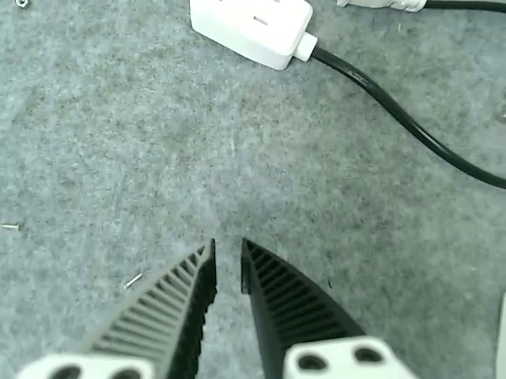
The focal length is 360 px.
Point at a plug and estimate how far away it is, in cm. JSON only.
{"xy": [264, 31], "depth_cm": 13.5}
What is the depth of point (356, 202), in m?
0.14
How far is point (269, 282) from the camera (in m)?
0.10
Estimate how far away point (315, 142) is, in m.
0.15
